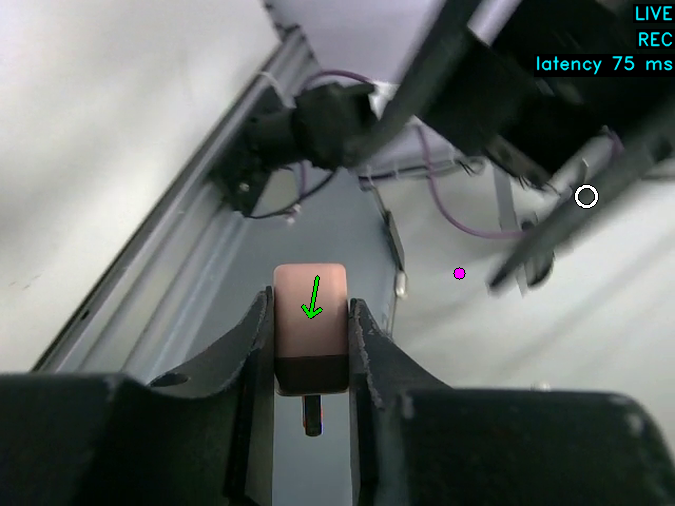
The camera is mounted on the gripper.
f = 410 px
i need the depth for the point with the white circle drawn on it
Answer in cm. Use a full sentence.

Seen from the camera, the point with the white circle drawn on it lies at a depth of 15.3 cm.

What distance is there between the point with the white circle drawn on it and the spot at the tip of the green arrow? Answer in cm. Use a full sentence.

Going straight from the point with the white circle drawn on it to the spot at the tip of the green arrow covers 11.2 cm.

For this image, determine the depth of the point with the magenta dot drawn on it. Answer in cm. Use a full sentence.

The point with the magenta dot drawn on it appears at a camera distance of 107.6 cm.

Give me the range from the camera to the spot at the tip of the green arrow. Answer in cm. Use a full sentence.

The camera's distance to the spot at the tip of the green arrow comes out to 13.8 cm.

